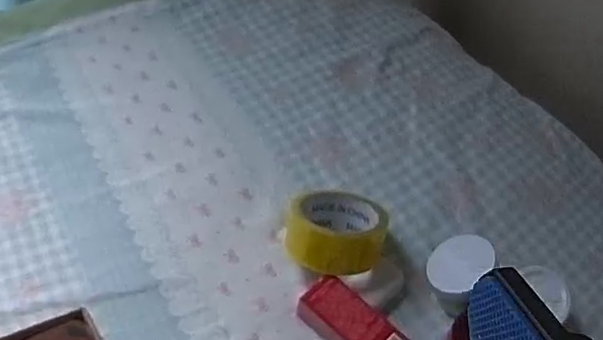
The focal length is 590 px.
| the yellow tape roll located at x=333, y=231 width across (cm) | 9.3 |
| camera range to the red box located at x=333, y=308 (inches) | 19.4 |
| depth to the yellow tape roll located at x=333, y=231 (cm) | 51.3 |
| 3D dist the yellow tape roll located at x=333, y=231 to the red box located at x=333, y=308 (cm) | 7.0 |
